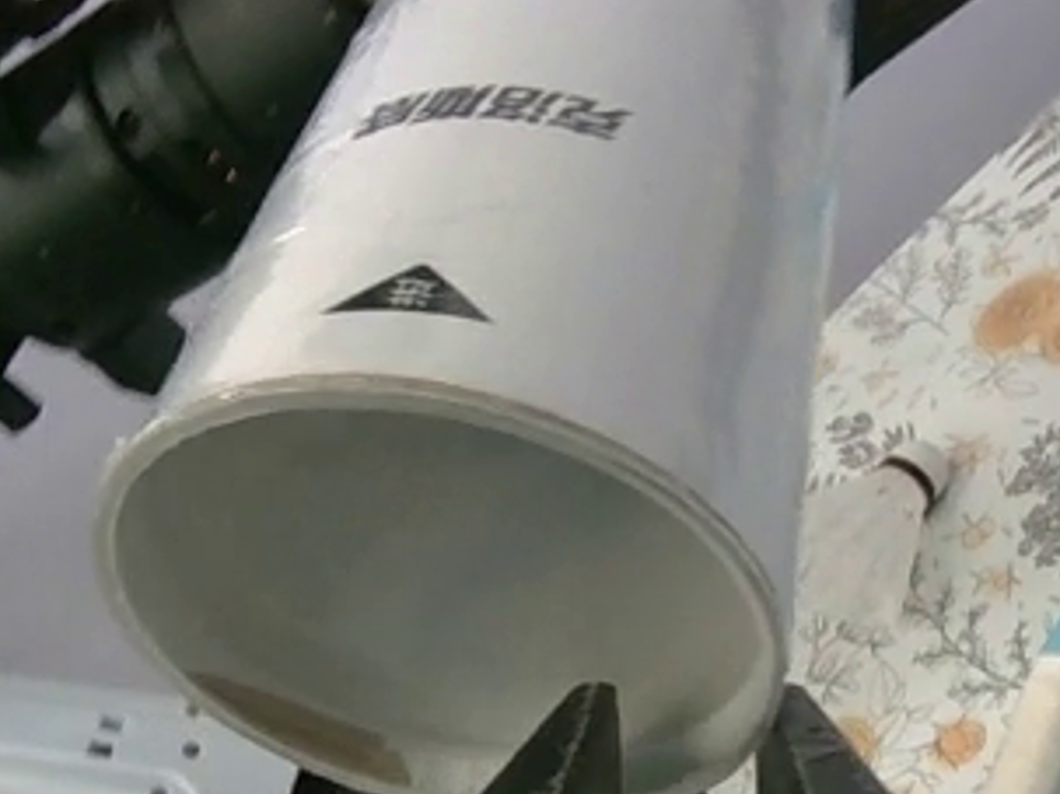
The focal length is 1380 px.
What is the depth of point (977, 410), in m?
0.581
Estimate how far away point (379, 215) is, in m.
0.118
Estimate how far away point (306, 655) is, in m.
0.141
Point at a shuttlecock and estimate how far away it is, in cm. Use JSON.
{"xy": [865, 522], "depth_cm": 58.8}
